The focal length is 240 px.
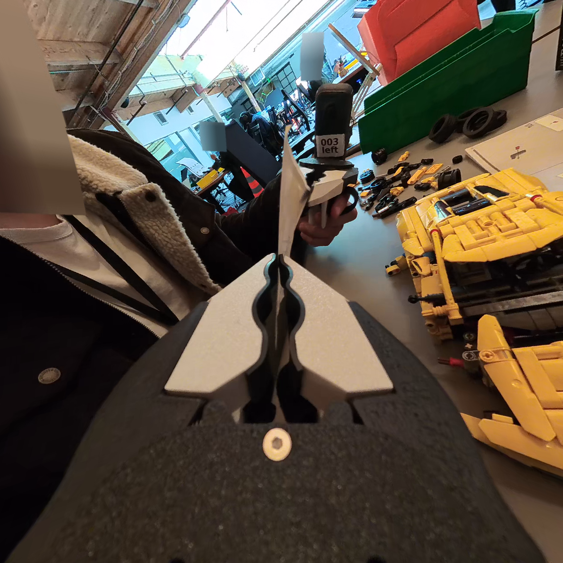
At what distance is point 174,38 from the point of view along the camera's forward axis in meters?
4.54

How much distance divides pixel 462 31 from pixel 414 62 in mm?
144

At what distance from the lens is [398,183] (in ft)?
1.43

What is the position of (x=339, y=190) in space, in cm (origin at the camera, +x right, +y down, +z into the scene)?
(6.4, -10.0, 25.9)

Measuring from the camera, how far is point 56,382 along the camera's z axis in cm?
21.0

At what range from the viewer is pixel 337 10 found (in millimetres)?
4521

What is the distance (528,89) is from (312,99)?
134.67 inches

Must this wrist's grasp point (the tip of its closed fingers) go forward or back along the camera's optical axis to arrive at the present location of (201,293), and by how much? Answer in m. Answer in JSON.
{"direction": "forward", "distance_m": 0.255}

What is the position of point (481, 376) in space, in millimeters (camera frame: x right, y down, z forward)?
(144, 68, 169)

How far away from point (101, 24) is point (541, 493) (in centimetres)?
621.2

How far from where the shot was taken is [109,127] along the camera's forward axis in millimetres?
4992

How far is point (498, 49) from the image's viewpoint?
1.284 ft

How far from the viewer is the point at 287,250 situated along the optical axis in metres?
0.15

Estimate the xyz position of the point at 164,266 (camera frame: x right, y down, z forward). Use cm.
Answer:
(-18.5, -2.4, 37.2)

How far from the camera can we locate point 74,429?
0.679 feet

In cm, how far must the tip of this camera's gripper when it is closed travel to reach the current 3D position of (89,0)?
560.0

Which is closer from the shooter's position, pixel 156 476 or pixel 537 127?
pixel 156 476

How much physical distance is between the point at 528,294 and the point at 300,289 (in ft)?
0.52

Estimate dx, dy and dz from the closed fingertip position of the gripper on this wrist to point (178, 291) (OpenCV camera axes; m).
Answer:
(-0.164, 0.030, 0.226)

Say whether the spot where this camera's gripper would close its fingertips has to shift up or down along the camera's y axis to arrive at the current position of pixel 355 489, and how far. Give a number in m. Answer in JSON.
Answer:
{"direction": "down", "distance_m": 0.053}

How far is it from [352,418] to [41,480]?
0.876ft

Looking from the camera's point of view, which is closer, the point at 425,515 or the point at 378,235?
the point at 425,515

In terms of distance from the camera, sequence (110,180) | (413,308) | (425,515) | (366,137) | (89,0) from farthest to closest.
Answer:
1. (89,0)
2. (366,137)
3. (110,180)
4. (413,308)
5. (425,515)

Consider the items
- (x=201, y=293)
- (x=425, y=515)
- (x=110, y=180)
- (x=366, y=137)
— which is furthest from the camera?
(x=366, y=137)

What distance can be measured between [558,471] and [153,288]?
1.332 feet

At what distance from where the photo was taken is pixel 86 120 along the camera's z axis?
4833mm

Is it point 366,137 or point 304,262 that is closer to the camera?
point 304,262
